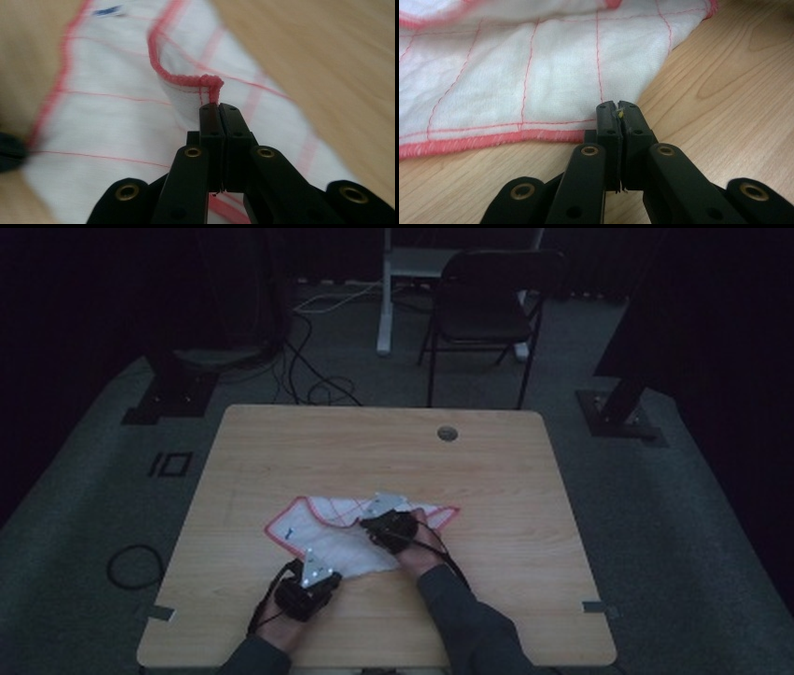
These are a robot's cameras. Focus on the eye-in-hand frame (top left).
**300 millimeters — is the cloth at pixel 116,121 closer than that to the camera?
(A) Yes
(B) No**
(A)

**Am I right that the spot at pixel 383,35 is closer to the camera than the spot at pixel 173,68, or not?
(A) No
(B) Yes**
(A)

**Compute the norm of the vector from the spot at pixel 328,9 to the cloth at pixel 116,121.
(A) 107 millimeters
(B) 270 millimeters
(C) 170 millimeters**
(B)

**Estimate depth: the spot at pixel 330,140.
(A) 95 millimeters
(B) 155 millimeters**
(B)

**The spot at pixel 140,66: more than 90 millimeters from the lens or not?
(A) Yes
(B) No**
(A)

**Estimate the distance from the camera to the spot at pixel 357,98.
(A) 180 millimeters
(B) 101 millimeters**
(A)

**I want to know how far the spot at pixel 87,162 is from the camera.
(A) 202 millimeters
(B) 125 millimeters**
(B)

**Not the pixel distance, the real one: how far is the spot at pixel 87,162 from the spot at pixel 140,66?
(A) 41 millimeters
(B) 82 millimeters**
(B)

